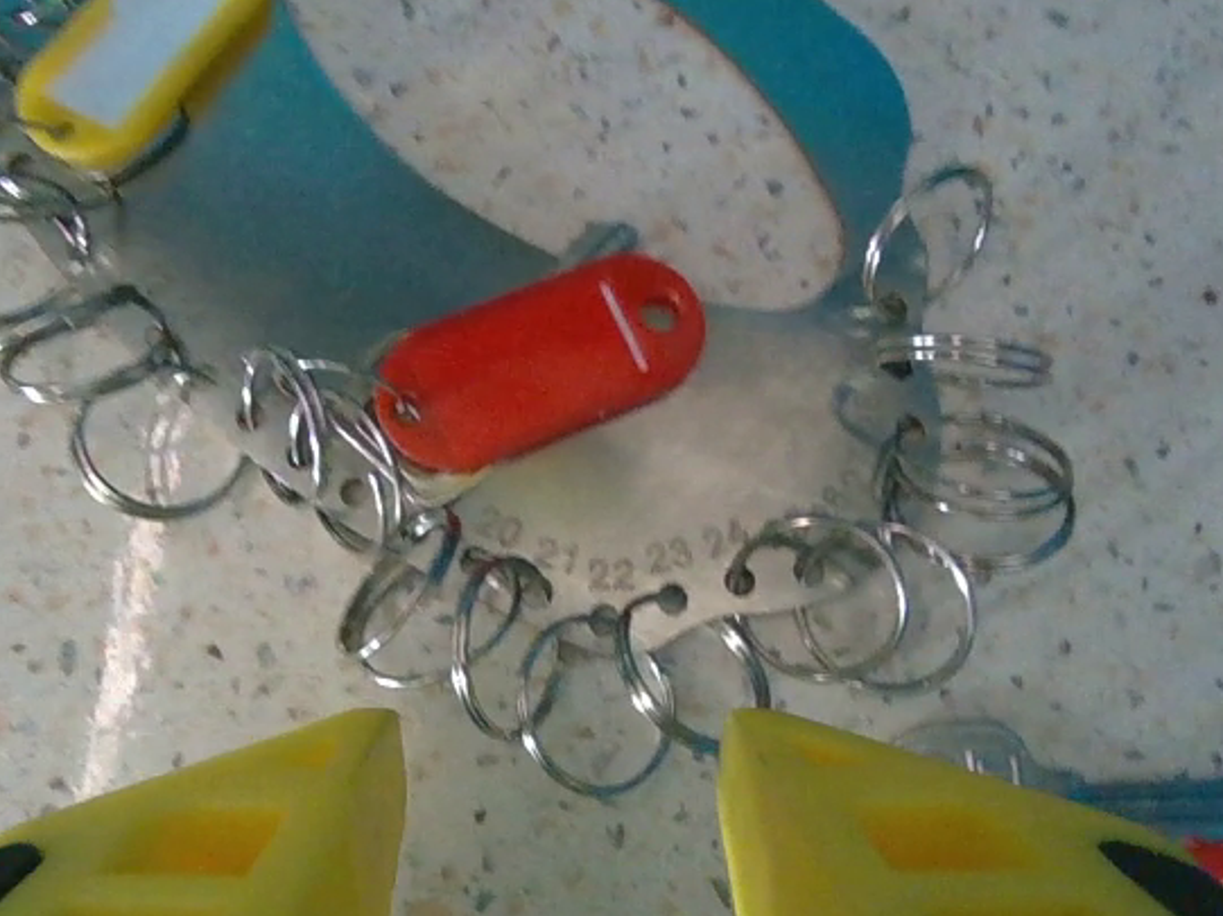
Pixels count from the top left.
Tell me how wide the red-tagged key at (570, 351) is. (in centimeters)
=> 2.2 cm.
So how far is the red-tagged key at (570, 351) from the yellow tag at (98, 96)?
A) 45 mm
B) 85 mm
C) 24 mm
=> B
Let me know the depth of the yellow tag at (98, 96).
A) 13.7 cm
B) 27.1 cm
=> A
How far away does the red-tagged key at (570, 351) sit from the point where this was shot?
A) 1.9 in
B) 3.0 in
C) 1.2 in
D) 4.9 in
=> D
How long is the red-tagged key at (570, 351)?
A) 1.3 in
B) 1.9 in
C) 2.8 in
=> B
